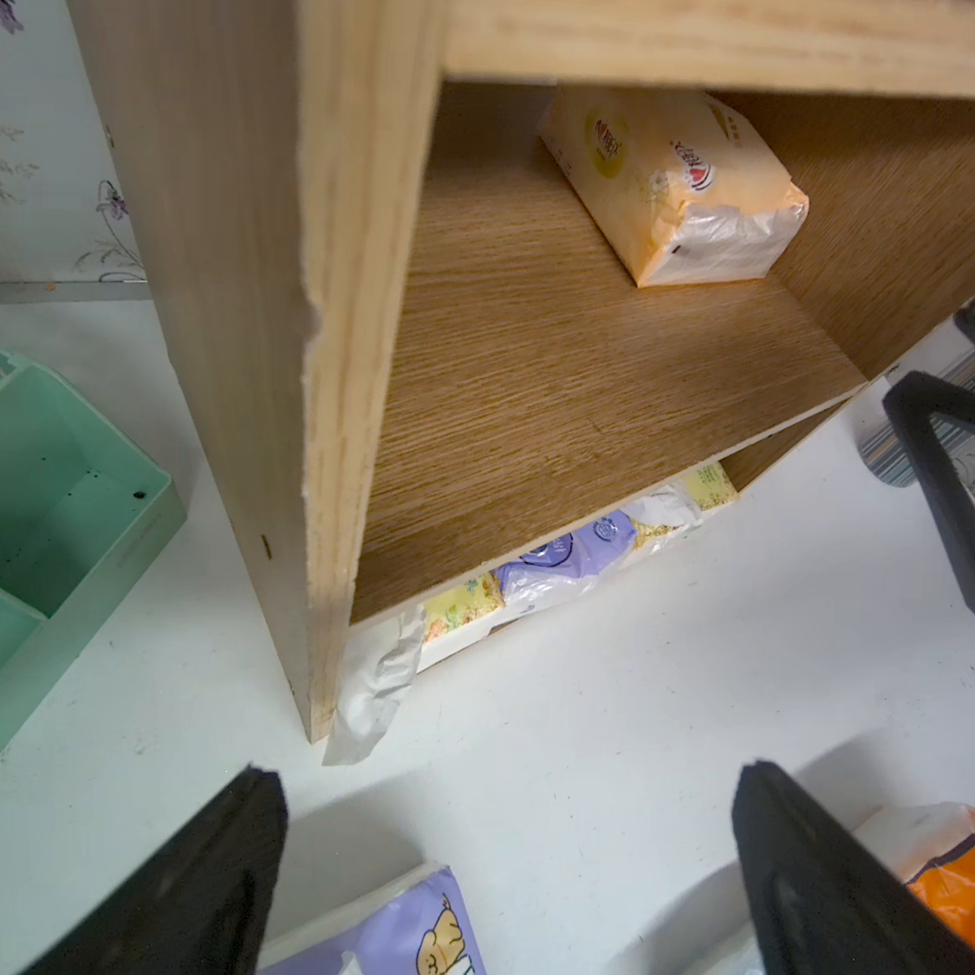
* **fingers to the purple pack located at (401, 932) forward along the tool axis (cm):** 5.8
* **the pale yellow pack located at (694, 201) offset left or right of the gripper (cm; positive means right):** +8.3
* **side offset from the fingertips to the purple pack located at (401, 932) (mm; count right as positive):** -46
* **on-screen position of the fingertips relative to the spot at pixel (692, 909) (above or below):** above
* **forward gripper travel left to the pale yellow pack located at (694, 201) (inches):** 8.5
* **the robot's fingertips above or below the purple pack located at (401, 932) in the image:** above
